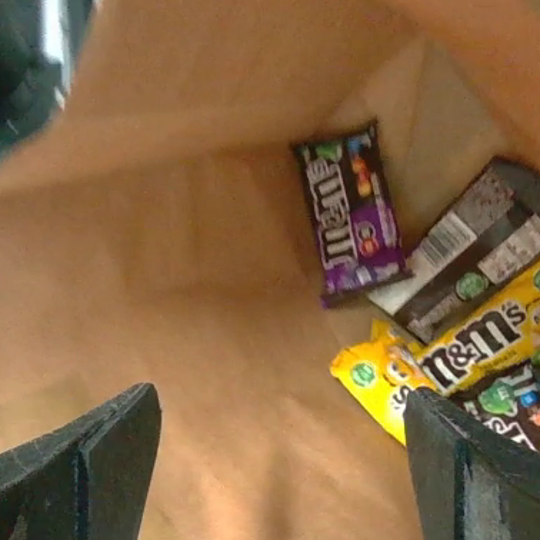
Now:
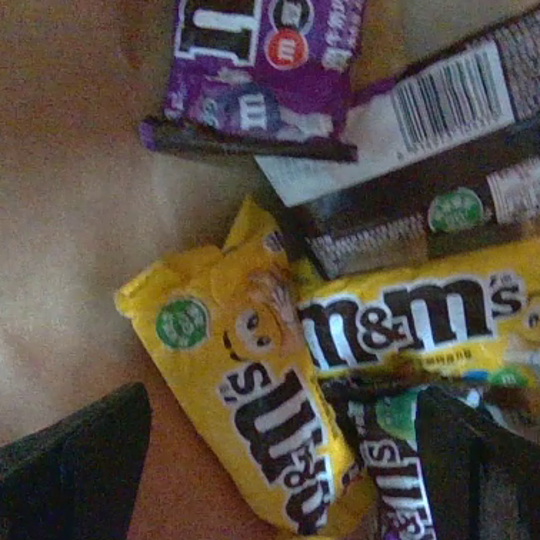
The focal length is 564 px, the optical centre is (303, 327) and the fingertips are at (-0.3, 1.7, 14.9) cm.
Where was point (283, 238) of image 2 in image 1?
[397, 329]
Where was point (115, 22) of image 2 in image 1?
[295, 262]
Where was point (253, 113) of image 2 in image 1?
[363, 275]
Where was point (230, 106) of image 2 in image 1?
[353, 276]
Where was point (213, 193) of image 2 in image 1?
[357, 321]
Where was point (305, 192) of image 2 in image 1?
[397, 304]
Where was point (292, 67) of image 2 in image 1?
[373, 252]
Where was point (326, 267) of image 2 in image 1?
[423, 338]
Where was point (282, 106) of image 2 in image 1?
[374, 267]
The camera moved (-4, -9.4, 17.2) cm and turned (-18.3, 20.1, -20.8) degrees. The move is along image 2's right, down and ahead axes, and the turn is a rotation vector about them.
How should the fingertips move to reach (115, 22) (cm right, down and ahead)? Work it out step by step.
Match in image 1: (295, 262)
Lens distortion: small
Corrected for the turn = (295, 262) rotated by (18.3, -20.1, 20.8) degrees = (145, 19)
Shift in x = 145 - 115 = 30 px
Pixels from centre = 145 - 303 = -158 px
Depth = (focal length * move right - pixels from centre * move ahead) / shift = (564 * (-4) - (-158) * 17.2) / 30 = (-2256 - (-2717.6)) / 30 = 461.6 / 30 = 15.4 cm
Right of the camera ~ -5.2 cm
Down from the camera ~ -8.5 cm
Offset = (right, down, depth) - fingertips = (-5.2, -8.5, 15.4) - (-0.3, 1.7, 14.9) = (-4.9, -10.2, 0.5) cm
If I closed now, would that point be between the fingertips? no
